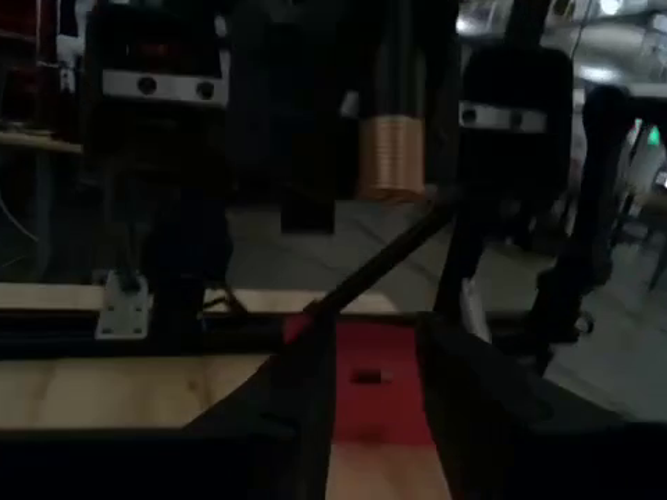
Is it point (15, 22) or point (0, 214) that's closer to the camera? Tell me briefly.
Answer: Pretty sure it's point (0, 214).
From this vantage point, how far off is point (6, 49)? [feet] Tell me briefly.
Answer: Maybe 10 feet.
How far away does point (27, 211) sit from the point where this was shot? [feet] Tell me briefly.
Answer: The depth is 8 feet.
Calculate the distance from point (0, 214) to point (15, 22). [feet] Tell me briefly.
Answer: Roughly 4 feet.
